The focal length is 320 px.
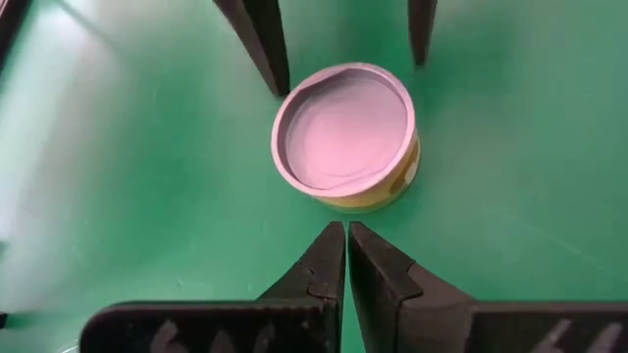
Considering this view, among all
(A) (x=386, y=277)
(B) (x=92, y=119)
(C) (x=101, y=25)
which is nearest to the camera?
(A) (x=386, y=277)

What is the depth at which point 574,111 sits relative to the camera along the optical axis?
0.136 m

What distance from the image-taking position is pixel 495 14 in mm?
164

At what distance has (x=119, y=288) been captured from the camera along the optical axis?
0.205 metres

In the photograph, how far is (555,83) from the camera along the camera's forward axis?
142mm

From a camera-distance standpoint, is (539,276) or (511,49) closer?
(539,276)

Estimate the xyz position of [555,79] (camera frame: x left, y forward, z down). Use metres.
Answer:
(-0.109, 0.143, -0.045)

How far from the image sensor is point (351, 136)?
0.126 metres

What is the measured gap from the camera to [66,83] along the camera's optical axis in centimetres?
31.6

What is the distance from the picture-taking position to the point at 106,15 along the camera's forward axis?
12.91 inches

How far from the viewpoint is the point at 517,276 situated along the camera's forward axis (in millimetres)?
125

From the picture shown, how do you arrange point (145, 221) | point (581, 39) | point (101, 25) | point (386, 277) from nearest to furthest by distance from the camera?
point (386, 277) → point (581, 39) → point (145, 221) → point (101, 25)

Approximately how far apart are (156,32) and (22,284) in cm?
23.2

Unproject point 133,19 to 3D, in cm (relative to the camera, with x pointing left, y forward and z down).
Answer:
(17.7, 30.4, -15.5)

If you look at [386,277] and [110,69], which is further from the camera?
[110,69]

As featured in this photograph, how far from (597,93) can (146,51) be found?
12.42 inches

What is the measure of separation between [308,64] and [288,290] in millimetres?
170

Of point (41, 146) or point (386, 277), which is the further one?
point (41, 146)

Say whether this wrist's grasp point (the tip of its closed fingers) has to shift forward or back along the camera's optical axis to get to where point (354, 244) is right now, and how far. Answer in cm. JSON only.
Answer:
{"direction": "back", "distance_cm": 2.1}

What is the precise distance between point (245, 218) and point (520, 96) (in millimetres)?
153

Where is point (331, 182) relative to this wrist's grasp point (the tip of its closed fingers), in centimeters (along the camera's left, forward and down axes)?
(0.5, 1.2, -1.8)

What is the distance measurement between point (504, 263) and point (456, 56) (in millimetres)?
105

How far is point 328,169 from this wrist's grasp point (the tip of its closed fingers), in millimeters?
28

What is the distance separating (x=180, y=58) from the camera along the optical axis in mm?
256

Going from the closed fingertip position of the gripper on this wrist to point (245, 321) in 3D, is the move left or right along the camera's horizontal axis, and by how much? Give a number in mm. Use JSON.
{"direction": "left", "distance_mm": 18}

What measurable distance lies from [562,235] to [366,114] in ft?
0.299

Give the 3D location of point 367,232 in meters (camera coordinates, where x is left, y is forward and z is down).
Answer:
(-0.015, 0.094, 0.016)
